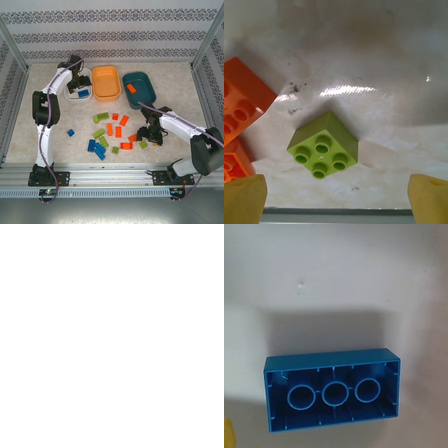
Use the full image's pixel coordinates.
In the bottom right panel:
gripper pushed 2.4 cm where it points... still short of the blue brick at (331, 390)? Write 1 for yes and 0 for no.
1

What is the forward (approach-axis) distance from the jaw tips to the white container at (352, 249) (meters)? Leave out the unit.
0.070

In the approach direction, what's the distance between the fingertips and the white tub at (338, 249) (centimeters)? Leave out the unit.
6.9

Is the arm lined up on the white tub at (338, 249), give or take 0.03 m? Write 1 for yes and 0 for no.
0

